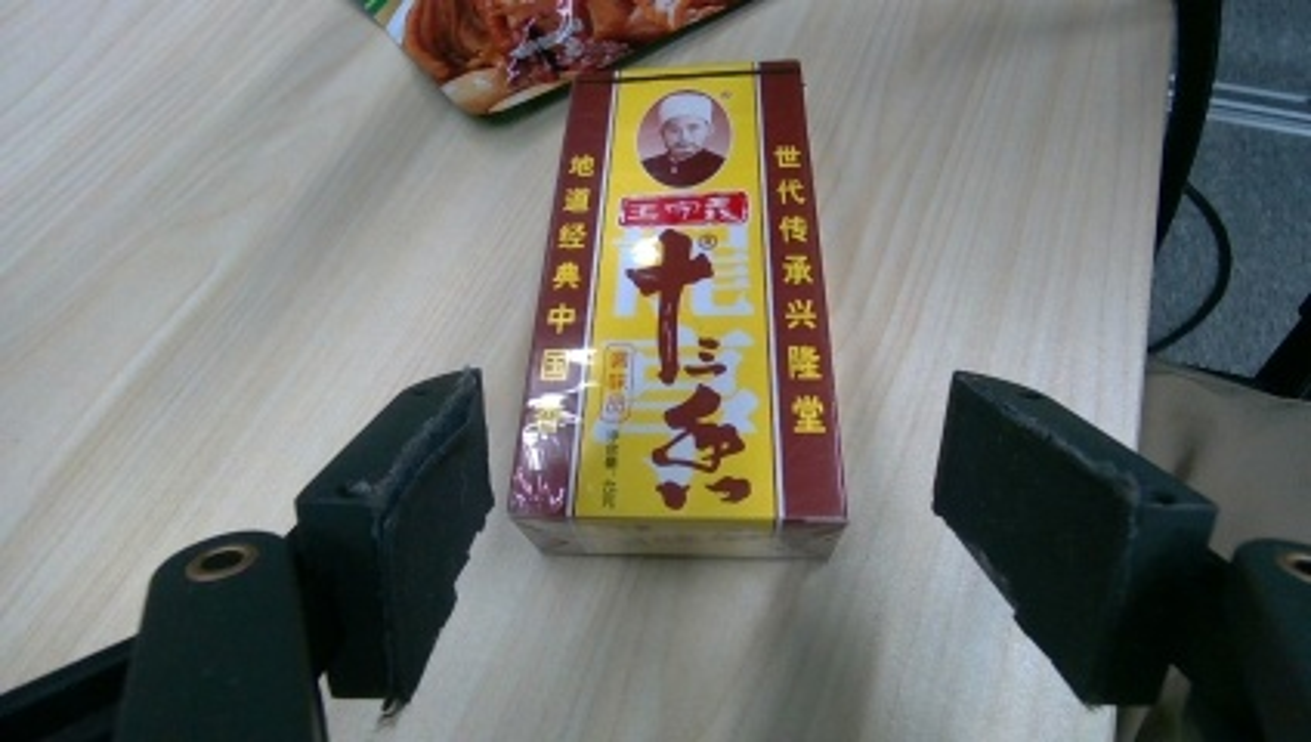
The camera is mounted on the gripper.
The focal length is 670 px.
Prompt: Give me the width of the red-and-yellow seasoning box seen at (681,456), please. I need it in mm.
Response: roughly 57 mm

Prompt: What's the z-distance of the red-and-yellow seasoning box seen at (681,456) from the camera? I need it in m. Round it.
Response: That's 0.12 m.

